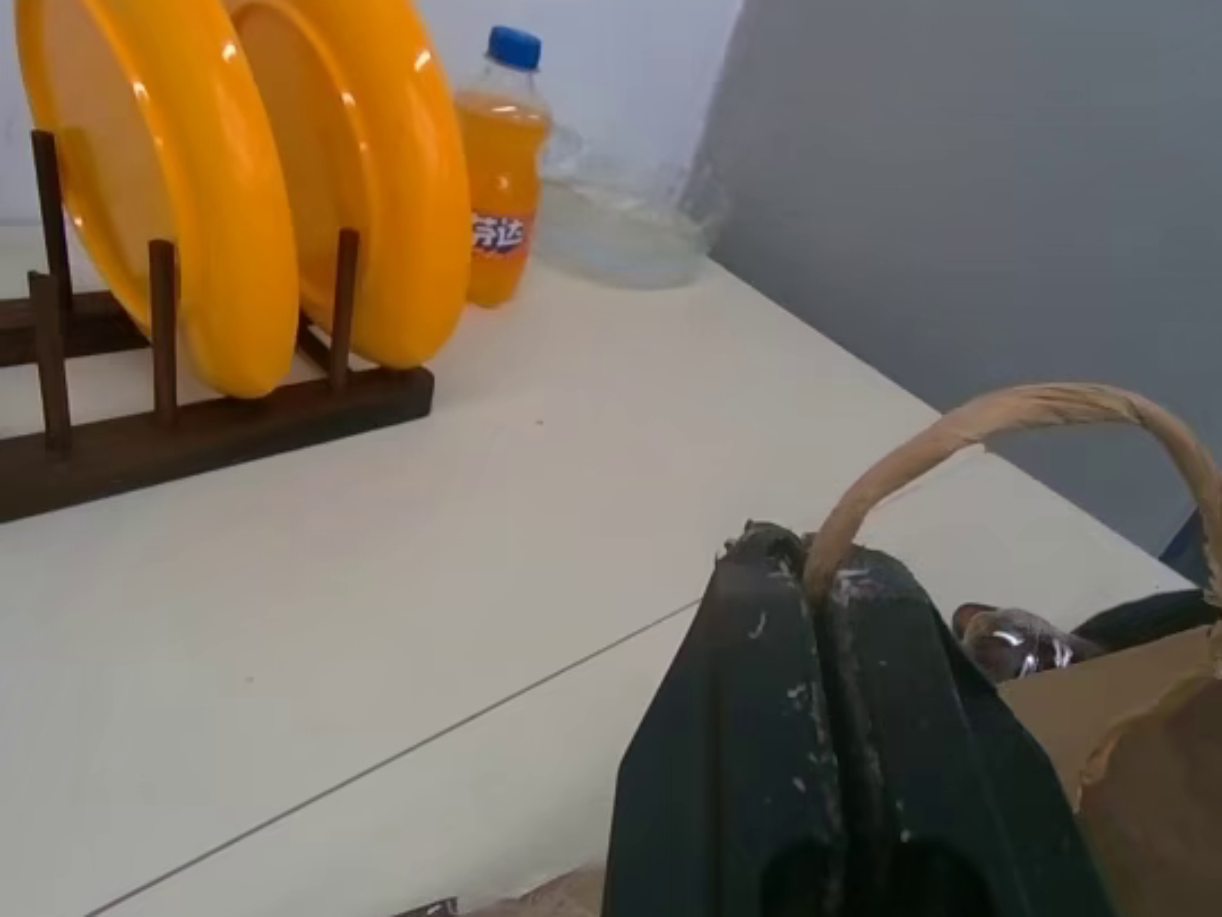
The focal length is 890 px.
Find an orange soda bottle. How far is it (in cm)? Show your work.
Pixel: (503, 164)
Endpoints: (497, 25), (515, 290)
Size in pixels = √((515 − 497)² + (290 − 25)²) = 266 px
Physical size ≈ 14.7 cm
Distance from the camera = focal length × physical size ÷ size in pixels = 890 × 14.7 ÷ 266 = 49.2 cm
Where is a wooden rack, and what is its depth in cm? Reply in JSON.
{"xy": [184, 422], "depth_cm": 34.8}
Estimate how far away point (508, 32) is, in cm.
45.2
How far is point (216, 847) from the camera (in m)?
0.246
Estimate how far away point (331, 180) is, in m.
0.348
